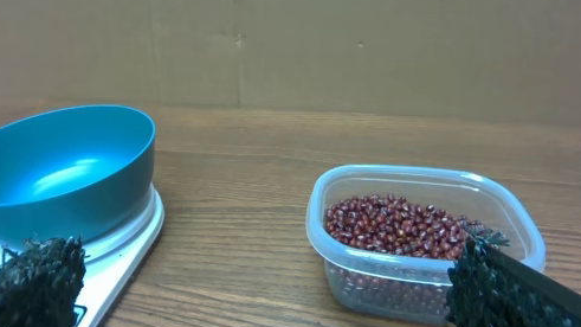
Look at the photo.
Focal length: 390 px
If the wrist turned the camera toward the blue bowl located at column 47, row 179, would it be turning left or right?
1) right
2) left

2) left

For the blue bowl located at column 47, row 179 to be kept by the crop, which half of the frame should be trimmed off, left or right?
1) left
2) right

2) right

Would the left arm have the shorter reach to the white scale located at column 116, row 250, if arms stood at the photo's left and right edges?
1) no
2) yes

2) yes

